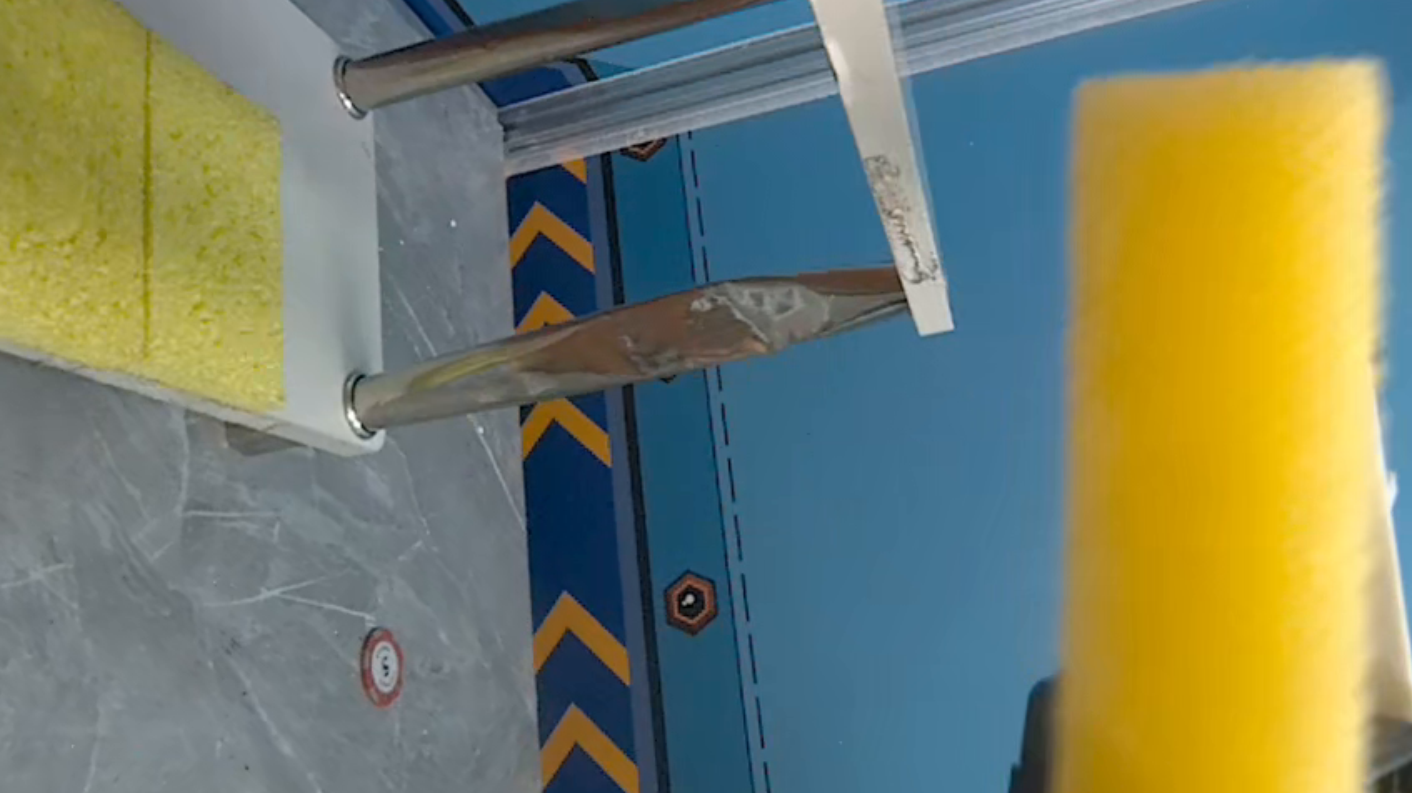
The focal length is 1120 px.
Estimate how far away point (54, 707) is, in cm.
41.9
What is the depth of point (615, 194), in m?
1.007
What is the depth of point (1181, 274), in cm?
10.5
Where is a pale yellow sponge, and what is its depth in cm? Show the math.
Position in the image: (217, 350)
Edges: (213, 399), (220, 81)
Size in pixels = sqrt((220 - 213)^2 + (399 - 81)^2) = 318 px
Real size ≈ 12.3 cm
Distance = focal length * real size / size in pixels = 1120 * 12.3 / 318 = 43.3 cm
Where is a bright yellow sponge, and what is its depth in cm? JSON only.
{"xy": [39, 280], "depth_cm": 34.5}
